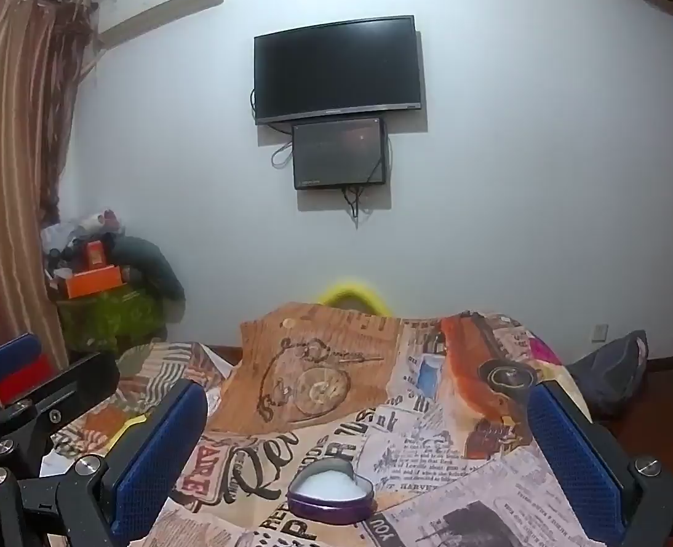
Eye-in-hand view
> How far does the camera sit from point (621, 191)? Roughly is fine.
Approximately 1.3 m.
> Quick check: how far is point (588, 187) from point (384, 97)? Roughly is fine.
Approximately 1.0 m.
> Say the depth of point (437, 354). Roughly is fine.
Approximately 0.9 m.
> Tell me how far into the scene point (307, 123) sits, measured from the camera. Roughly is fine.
Approximately 1.5 m.
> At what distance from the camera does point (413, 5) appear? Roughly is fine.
Approximately 1.4 m.
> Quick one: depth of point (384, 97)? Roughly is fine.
Approximately 1.4 m.
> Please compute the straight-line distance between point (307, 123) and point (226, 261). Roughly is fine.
Approximately 0.8 m.
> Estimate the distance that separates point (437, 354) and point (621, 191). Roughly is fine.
Approximately 1.2 m.
